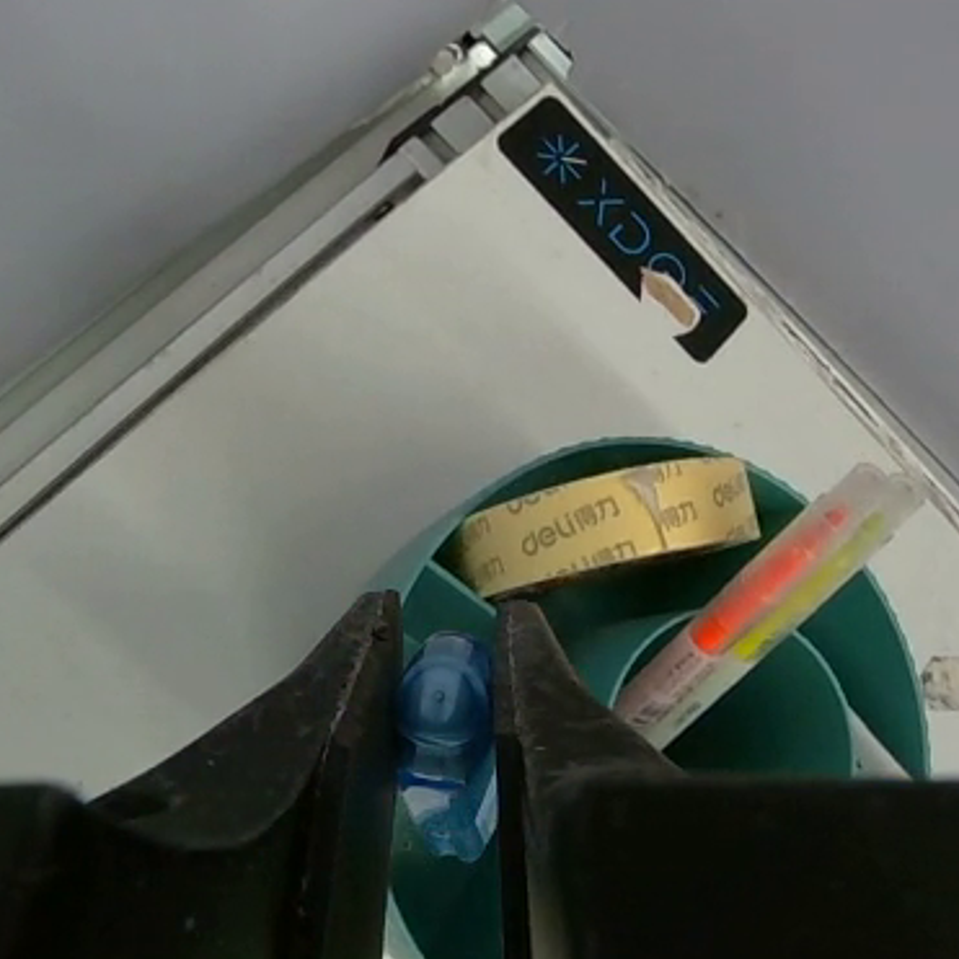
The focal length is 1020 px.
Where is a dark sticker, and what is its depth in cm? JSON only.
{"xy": [549, 143], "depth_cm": 36.7}
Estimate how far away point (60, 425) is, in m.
0.313
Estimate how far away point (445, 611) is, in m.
0.216
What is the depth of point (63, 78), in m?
0.209
